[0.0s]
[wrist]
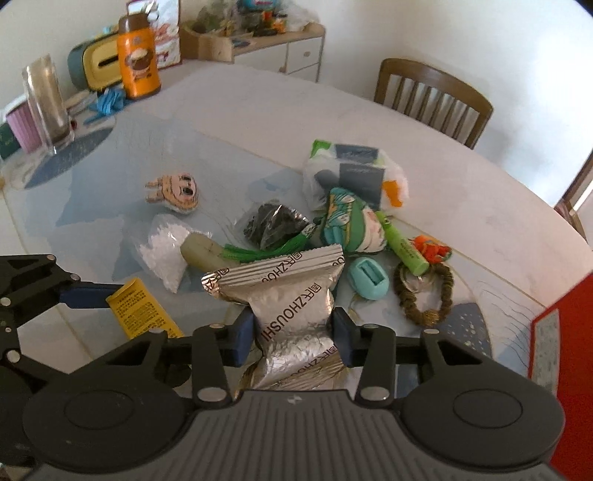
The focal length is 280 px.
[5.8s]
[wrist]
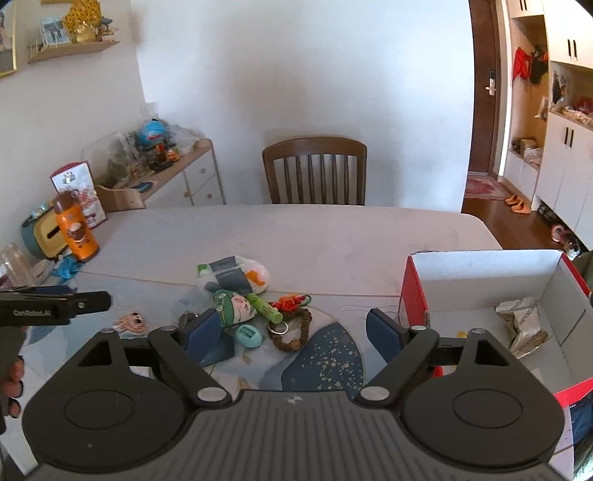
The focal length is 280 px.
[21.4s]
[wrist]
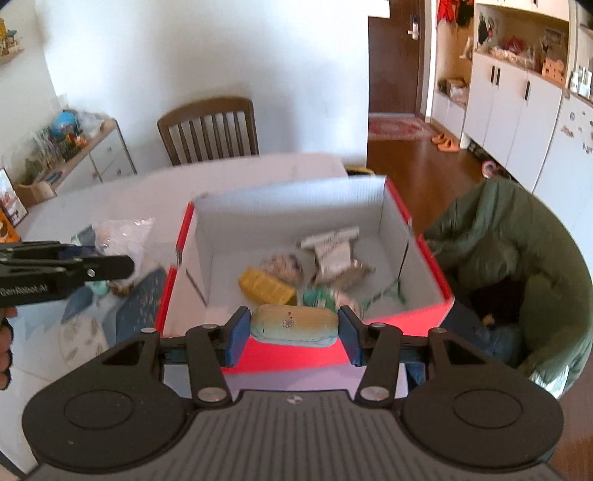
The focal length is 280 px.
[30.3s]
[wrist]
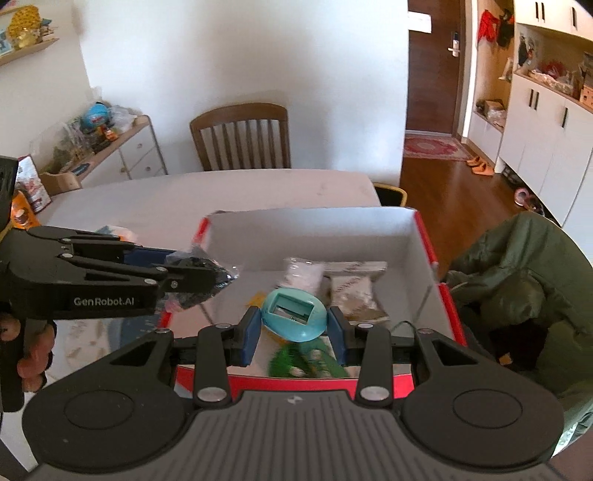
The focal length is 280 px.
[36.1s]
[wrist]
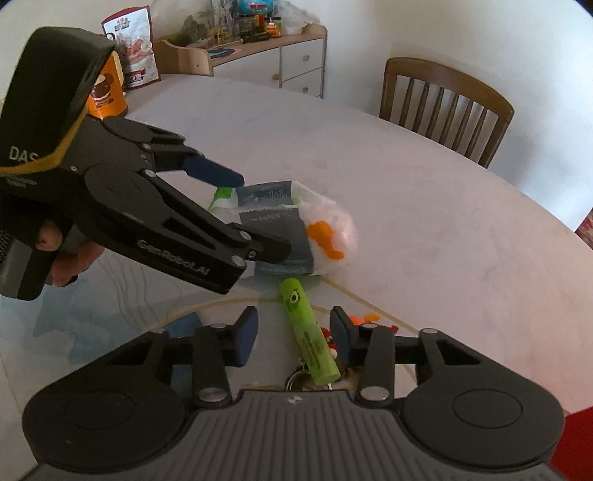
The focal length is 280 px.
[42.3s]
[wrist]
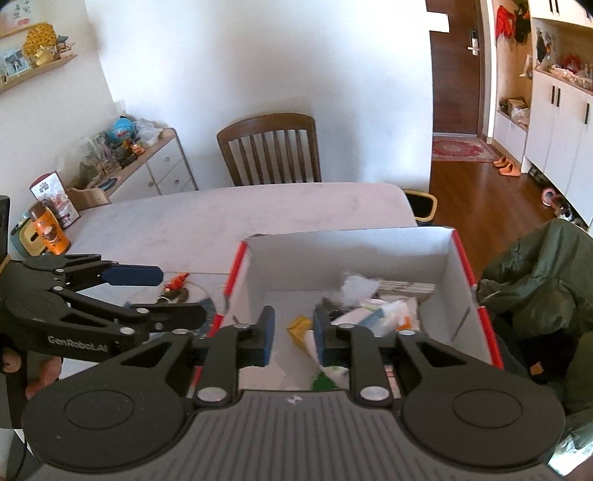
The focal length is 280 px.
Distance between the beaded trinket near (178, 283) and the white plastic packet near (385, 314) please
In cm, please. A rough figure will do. Roughly 37 cm.
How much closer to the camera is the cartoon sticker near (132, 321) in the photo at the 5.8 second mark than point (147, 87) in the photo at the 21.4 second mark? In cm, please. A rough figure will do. 66 cm.
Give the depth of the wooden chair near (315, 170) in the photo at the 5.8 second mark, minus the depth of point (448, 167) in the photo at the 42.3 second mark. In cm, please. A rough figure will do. -79 cm.
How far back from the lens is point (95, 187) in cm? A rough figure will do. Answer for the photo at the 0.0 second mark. Roughly 30 cm.
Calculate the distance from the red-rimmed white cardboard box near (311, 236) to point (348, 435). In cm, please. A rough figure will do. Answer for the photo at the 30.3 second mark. Roughly 33 cm.
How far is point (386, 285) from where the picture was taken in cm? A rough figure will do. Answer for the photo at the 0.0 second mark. Roughly 23 cm.
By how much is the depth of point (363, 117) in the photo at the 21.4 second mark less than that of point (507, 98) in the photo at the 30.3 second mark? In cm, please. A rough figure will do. 50 cm.
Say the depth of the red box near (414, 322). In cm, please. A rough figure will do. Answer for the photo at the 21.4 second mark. Roughly 23 cm.
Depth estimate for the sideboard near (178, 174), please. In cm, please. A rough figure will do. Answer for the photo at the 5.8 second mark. Roughly 104 cm.
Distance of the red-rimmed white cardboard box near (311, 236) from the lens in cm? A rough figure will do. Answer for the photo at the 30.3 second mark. Roughly 37 cm.
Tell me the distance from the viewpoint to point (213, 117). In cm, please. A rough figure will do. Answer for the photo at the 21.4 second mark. Roughly 113 cm.
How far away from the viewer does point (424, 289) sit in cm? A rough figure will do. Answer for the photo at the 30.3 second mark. Roughly 29 cm.
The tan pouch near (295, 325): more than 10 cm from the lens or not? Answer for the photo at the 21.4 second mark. Yes.
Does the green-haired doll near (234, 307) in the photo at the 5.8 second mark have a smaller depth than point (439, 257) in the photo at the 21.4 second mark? Yes.
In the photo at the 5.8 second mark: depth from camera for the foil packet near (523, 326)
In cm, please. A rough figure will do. Roughly 27 cm.
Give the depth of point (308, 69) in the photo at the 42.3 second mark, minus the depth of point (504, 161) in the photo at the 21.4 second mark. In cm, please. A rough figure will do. -55 cm.
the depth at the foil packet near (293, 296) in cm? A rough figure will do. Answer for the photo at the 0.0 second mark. Roughly 14 cm.
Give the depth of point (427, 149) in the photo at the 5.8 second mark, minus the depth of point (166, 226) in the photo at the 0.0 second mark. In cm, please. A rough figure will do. 91 cm.
